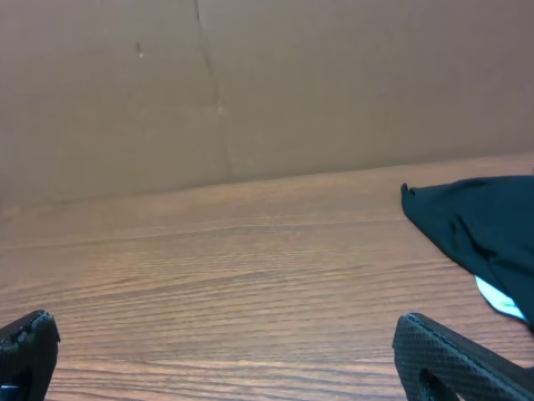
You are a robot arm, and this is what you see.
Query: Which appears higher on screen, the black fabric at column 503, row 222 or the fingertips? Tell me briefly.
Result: The black fabric at column 503, row 222 is higher in the picture.
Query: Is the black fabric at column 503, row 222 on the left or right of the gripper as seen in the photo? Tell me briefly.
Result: Right.
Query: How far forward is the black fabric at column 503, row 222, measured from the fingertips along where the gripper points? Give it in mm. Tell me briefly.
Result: 266 mm or so.
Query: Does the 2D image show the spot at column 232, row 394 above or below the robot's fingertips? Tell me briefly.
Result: In the 2D image, the spot at column 232, row 394 is below the robot's fingertips.
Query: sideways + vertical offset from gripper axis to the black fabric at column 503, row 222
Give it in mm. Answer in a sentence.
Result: Go 294 mm right and 109 mm down.
